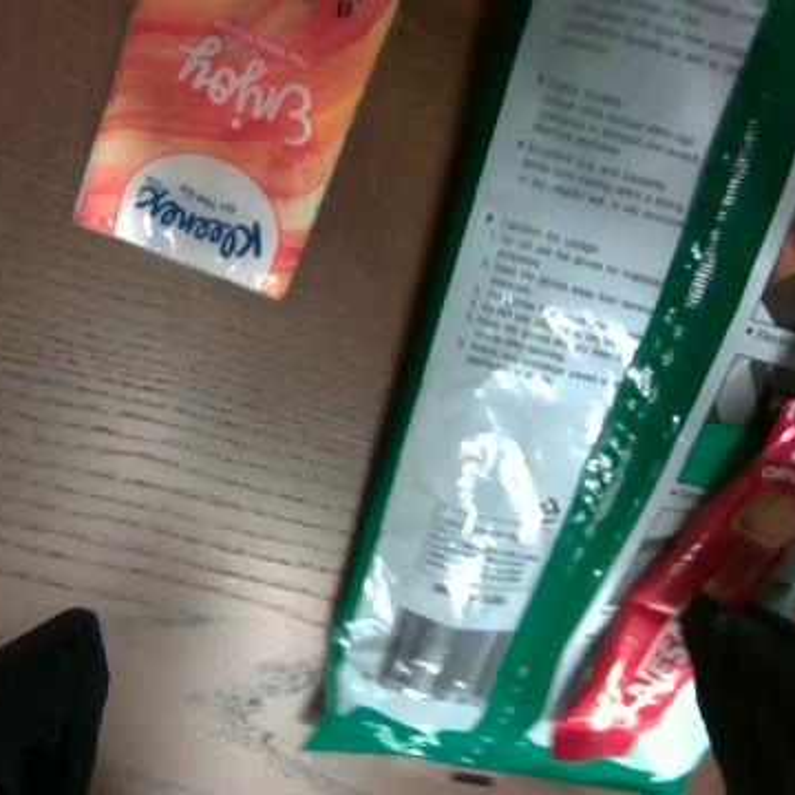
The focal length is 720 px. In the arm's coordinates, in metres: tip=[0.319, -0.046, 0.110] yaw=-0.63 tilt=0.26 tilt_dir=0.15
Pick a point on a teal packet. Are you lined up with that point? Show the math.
Teal packet: at (639, 319)
Going straight down, the gripper lands at: (316, 401)
Offset right in the picture: about 0.080 m
Offset up in the picture: about 0.028 m
Picture right, in the arm's axes = (cos(yaw), sin(yaw)) = (cos(-0.63), sin(-0.63)) = (0.808, -0.589)
Picture up, in the arm's axes = (-sin(yaw), cos(yaw)) = (0.589, 0.808)
Move = offset right * picture right + offset up * picture up = 0.080 * (0.808, -0.589) + 0.028 * (0.589, 0.808) = (0.081, -0.024) m
Goal = tip + move = (0.319, -0.046) + (0.081, -0.024) = (0.400, -0.070) m
Length of the move = sqrt(0.081^2 + (-0.024)^2) = 0.084 m
Lined up (within 0.02 m)? 0.084 >= 0.02, so no
